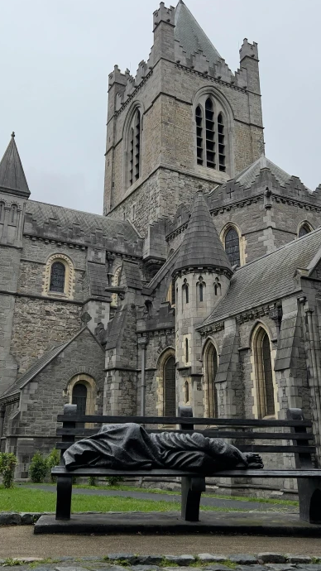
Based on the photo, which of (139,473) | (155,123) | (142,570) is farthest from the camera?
(155,123)

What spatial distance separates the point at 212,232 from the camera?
2322cm

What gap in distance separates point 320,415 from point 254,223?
13205 millimetres

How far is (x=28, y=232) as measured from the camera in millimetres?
28717

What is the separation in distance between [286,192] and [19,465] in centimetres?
1708

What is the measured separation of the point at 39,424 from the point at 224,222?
43.3ft

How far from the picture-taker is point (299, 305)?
16.3 meters

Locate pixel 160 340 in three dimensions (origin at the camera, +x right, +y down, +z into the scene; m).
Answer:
(-0.02, 2.31, 23.55)

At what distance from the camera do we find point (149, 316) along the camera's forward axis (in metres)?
24.2

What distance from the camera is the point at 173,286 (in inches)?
1038

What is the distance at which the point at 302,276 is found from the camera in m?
16.3

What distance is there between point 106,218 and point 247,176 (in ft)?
32.8

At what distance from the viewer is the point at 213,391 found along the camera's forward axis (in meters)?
20.5

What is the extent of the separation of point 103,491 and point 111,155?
106 feet

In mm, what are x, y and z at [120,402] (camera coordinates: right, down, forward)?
(-1642, 4778, 23002)

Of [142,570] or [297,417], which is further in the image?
[297,417]

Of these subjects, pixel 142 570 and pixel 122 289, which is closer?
pixel 142 570

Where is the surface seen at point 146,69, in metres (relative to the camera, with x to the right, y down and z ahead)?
(-1.05, -15.67, 39.69)

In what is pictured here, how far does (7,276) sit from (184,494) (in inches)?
863

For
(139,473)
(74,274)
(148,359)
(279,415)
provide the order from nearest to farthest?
(139,473)
(279,415)
(148,359)
(74,274)

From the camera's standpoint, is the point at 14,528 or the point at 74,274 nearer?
the point at 14,528

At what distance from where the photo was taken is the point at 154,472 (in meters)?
6.57

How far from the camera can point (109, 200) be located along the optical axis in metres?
42.4
